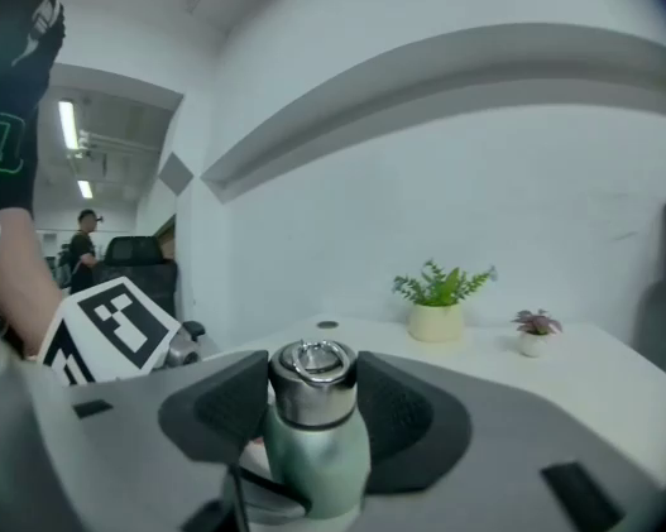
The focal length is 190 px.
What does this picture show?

It shows a close view of a gripper around a light green, metal-topped bottle, with potted plants on a white table behind it and people off to the left.

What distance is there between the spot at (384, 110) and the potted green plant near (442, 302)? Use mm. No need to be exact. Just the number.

595

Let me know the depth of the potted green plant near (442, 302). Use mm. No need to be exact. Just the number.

415

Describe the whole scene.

A gripper with dark pads holds a pale green bottle with a shiny metal lid in front of a white table. Two potted plants stand on the table against a white wall, one with green leaves and a smaller one with reddish-purple leaves. On the left are someone's arm, a white block with black-and-white square markers, and a person in dark clothes in the room beyond.

